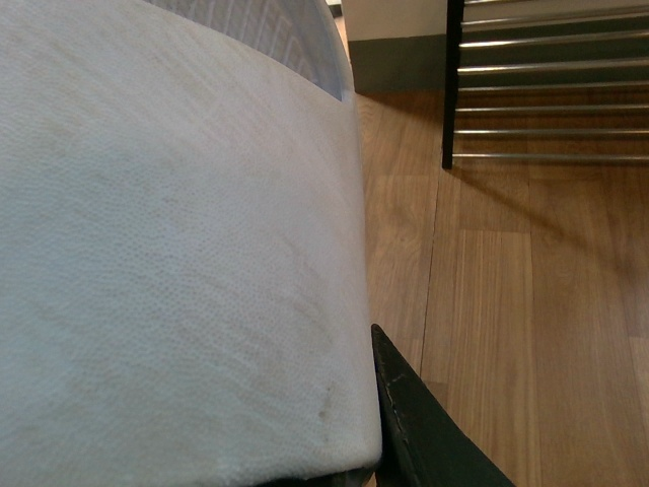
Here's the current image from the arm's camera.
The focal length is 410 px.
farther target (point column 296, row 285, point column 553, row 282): Point column 553, row 282.
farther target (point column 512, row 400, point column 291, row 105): Point column 512, row 400.
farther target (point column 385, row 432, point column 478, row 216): Point column 478, row 216.
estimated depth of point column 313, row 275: 7 centimetres.
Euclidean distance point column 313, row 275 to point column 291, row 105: 3 centimetres.
